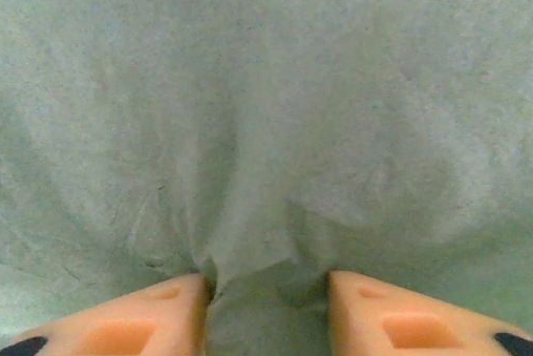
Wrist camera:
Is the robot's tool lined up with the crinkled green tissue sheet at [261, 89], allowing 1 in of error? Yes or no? no
